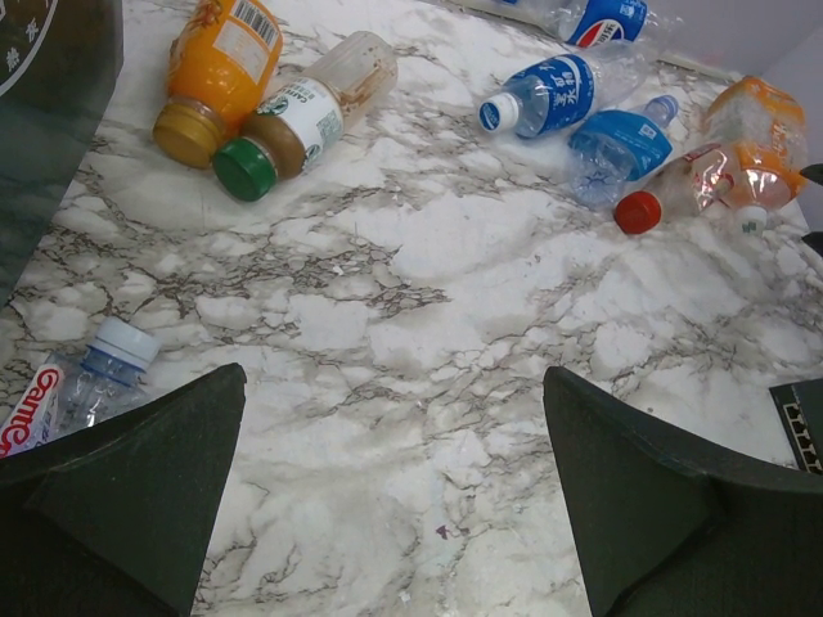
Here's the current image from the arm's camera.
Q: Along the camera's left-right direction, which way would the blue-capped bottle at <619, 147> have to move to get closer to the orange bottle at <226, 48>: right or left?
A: left
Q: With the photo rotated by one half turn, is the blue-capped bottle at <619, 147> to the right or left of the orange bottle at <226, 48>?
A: left
